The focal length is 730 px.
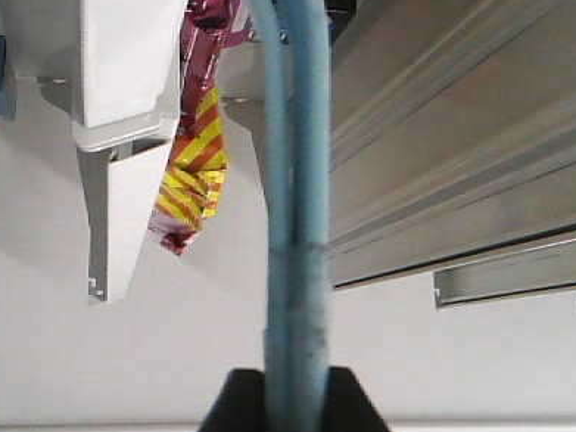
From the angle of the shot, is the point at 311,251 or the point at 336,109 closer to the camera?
the point at 311,251

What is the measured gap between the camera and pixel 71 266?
4.219 feet

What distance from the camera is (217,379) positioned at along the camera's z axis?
131.4cm

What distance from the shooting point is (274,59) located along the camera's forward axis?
10.0 centimetres

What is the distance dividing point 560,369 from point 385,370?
0.381 m

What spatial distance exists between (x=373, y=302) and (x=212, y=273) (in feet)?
1.018

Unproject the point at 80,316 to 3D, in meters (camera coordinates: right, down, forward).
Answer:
(-0.368, 0.178, 1.275)

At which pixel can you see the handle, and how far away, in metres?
(283, 133), 0.101 metres

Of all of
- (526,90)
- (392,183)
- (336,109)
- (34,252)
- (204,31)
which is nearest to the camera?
(204,31)

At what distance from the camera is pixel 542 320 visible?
1.454 m

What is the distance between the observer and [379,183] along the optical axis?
0.826m

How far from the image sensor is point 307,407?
3.89 inches

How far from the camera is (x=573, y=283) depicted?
3.117ft

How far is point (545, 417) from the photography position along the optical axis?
1.442 m

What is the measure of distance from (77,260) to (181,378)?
0.284 metres

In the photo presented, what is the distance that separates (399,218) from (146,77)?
0.538 m

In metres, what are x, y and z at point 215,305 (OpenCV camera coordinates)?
(-0.134, 0.167, 1.333)

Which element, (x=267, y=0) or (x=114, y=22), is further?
(x=114, y=22)
